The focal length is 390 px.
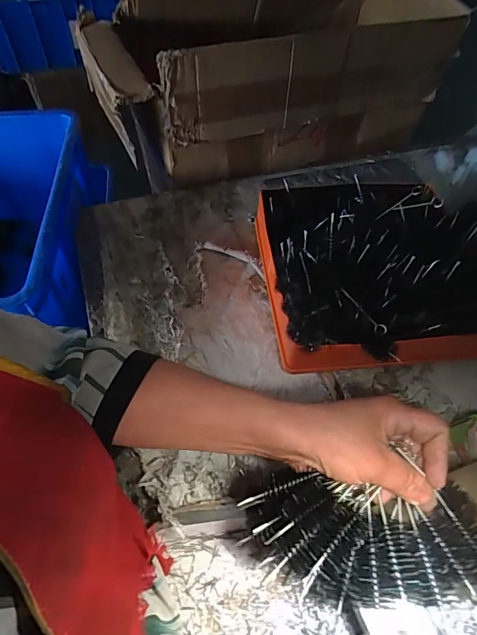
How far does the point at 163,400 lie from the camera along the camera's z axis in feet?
0.974

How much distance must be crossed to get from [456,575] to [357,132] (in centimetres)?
62.3

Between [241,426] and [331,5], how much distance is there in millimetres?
769

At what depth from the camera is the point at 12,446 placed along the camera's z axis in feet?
0.660

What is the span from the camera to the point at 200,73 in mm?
477

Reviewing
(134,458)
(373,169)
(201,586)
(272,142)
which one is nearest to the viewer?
(201,586)

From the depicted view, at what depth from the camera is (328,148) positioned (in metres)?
0.674

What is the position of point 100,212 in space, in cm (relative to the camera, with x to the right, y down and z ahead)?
(-21.2, -16.1, 59.4)

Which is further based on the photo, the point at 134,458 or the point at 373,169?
the point at 373,169

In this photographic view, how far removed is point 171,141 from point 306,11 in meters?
0.348

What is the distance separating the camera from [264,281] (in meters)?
0.530

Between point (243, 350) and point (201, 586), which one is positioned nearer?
point (201, 586)

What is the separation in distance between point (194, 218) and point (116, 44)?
282 mm

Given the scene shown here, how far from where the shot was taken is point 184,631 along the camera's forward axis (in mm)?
330

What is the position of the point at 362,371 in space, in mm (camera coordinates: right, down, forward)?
(143, 61, 457)

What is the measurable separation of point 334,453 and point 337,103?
1.768 ft

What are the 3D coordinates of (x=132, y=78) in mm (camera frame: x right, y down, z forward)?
(-143, -325, 519)

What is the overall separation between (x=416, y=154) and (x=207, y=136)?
0.406 meters

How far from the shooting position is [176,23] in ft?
2.140

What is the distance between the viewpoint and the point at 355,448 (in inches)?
10.96

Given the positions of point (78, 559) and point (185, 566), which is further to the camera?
point (185, 566)

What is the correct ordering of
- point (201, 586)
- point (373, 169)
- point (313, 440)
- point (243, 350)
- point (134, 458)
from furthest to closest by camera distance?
1. point (373, 169)
2. point (243, 350)
3. point (134, 458)
4. point (201, 586)
5. point (313, 440)

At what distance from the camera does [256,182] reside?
0.659 meters
